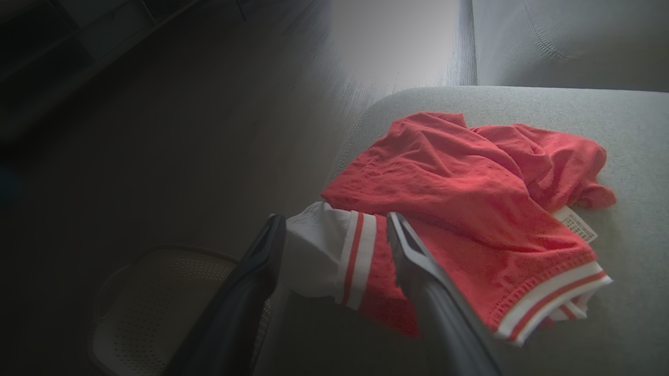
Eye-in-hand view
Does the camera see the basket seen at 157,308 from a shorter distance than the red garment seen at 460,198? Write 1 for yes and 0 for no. 0
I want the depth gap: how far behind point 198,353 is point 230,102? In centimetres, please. 107.5 cm
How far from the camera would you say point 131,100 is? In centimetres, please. 133.1 cm
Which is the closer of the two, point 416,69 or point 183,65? point 416,69
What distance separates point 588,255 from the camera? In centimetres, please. 14.7 cm
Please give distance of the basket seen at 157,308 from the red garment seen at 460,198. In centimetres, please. 69.7 cm
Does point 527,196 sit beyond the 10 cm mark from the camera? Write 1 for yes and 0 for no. 1
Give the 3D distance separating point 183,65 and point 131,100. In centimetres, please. 35.9 cm
